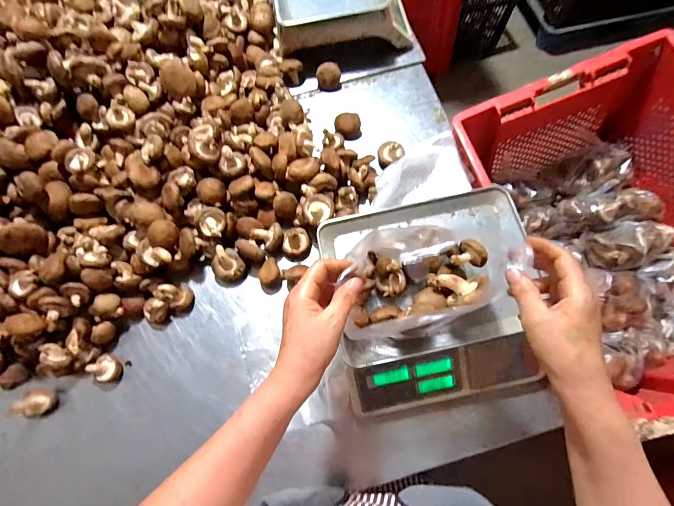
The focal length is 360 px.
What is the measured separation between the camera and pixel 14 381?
62.3 cm

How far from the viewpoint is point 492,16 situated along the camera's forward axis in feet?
5.197

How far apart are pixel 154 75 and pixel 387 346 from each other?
656mm

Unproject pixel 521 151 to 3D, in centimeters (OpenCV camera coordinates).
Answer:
(40.8, -22.5, 80.4)

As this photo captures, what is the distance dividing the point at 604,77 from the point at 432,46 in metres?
0.859

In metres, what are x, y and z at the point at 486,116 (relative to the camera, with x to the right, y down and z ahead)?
(0.290, -0.265, 0.706)

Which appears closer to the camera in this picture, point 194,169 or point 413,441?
point 413,441

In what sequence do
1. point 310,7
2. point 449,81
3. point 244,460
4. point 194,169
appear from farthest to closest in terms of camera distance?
point 449,81
point 310,7
point 194,169
point 244,460

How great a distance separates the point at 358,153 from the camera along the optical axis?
0.763 metres

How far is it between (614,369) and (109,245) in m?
0.906

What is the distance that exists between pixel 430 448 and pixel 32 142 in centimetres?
84.6

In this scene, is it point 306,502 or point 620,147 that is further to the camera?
point 620,147

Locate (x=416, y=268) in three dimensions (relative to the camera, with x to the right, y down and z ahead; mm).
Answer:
(119, 23, 545)

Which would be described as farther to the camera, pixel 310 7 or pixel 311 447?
pixel 310 7

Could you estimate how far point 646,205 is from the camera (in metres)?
0.751

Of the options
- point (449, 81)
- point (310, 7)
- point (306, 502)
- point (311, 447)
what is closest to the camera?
point (306, 502)

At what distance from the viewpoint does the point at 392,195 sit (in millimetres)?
699

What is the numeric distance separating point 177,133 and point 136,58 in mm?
154

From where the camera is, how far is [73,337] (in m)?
0.606

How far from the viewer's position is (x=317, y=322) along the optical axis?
14.04 inches

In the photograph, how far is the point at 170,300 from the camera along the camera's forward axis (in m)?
0.658

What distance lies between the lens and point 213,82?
0.759 meters

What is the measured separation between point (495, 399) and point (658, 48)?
0.696m
